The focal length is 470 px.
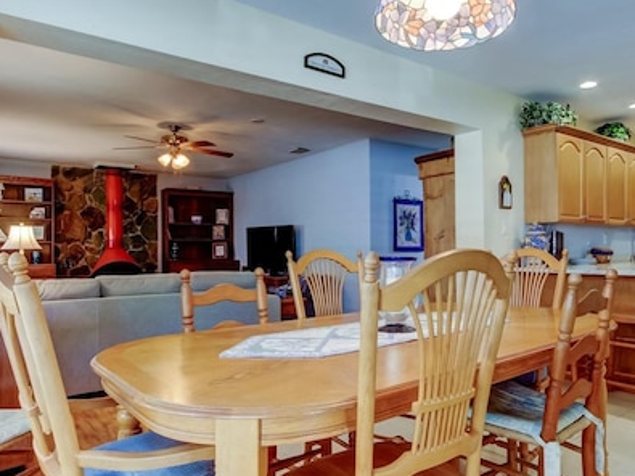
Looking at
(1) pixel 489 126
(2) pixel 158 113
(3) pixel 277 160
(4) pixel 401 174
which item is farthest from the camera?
(3) pixel 277 160

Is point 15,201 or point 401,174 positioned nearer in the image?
point 401,174

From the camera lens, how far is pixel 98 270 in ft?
23.8

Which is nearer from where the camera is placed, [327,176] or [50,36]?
[50,36]

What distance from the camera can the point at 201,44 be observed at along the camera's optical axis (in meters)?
2.55

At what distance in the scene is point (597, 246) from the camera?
16.2 feet

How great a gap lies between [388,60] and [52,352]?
2.89m

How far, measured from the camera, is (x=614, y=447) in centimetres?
242

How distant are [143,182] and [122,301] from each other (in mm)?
5207

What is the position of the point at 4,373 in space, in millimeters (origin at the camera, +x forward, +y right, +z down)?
(3059, -1859, 814)

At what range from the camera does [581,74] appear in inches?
141

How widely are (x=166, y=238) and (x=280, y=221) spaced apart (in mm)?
2328

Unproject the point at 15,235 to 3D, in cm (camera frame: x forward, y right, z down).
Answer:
(470, -277, -3)

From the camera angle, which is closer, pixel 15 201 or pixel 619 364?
pixel 619 364

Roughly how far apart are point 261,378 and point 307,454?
85 cm

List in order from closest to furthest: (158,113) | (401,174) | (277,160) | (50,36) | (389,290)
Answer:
(389,290), (50,36), (158,113), (401,174), (277,160)

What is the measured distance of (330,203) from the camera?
21.4 feet

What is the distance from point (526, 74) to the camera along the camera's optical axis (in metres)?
3.61

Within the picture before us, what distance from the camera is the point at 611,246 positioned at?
5.14m

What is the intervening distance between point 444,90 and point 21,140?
5329 mm

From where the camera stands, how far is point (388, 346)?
1.60 m

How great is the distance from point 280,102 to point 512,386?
133 inches

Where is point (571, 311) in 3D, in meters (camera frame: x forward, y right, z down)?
(1.36, 0.77, 0.22)
